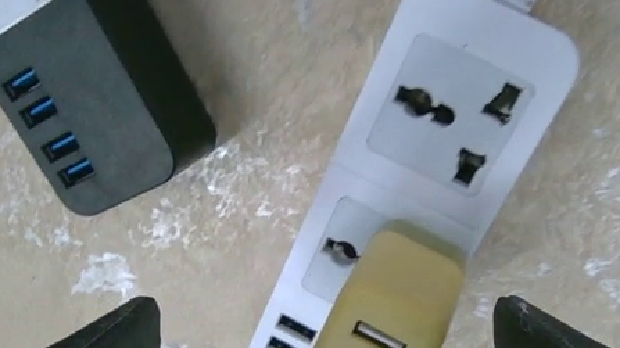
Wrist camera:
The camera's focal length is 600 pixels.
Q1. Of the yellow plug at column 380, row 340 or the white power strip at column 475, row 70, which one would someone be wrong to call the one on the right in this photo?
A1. the yellow plug

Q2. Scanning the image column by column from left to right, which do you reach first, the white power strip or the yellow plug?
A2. the yellow plug

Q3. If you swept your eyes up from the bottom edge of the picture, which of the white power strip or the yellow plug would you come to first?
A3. the yellow plug

